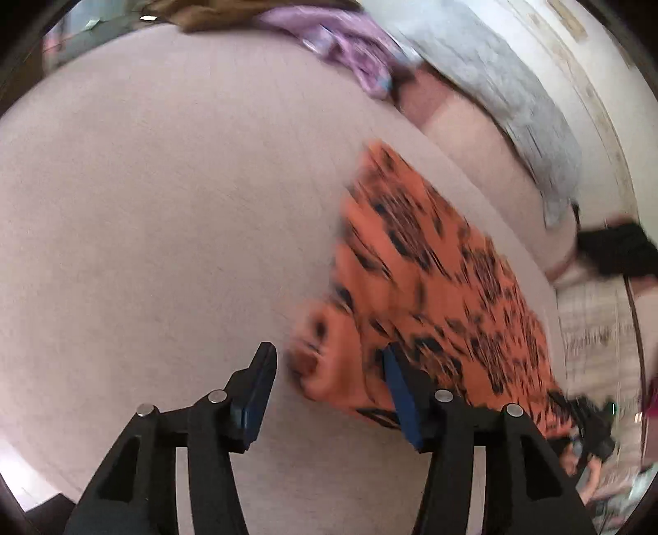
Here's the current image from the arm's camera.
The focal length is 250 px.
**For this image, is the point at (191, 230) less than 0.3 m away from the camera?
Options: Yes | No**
Yes

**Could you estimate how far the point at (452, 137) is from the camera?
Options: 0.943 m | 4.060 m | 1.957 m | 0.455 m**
0.455 m

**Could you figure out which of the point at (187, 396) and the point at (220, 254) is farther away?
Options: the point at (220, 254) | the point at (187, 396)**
the point at (220, 254)

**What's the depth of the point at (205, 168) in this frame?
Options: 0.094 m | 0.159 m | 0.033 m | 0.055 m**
0.159 m

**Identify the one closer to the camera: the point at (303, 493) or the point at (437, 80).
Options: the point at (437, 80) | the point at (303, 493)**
the point at (303, 493)

